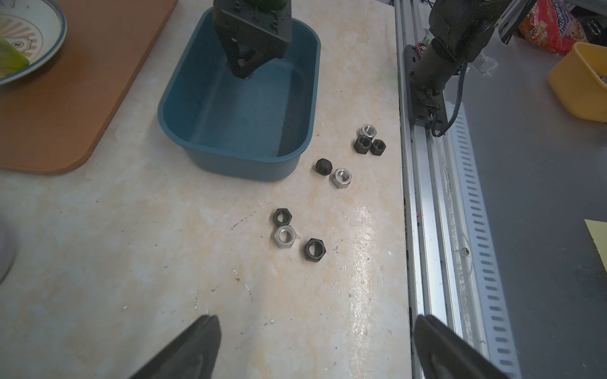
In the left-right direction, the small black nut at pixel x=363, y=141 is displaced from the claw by 3.2 inches to the right.
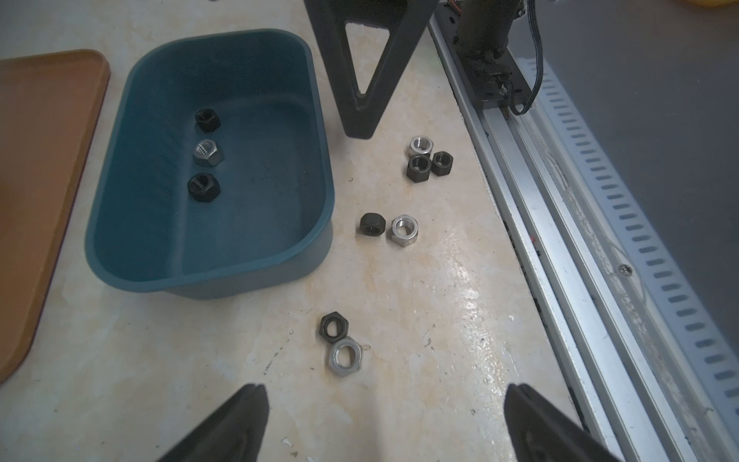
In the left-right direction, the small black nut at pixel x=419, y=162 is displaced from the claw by 1.7 inches to the right.
